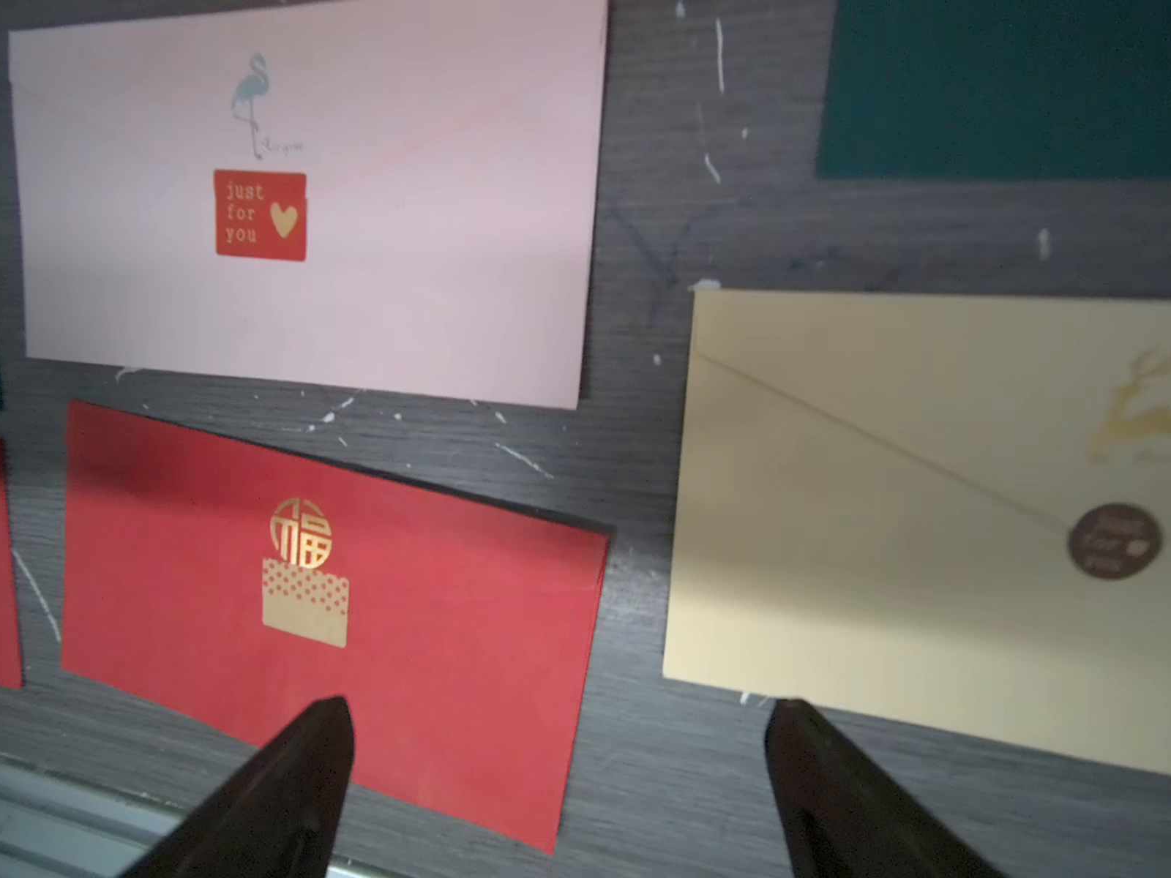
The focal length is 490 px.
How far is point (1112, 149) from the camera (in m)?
0.114
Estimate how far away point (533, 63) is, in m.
0.140
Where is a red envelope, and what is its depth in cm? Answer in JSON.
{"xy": [230, 543], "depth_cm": 18.8}
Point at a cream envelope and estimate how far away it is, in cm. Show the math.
Location: (908, 443)
Endpoints: (979, 735), (992, 298)
Size in pixels = √((992 − 979)² + (735 − 298)²) = 437 px
Physical size ≈ 11.1 cm
Distance = focal length × physical size ÷ size in pixels = 490 × 11.1 ÷ 437 = 12.4 cm
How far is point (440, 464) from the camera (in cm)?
16.4
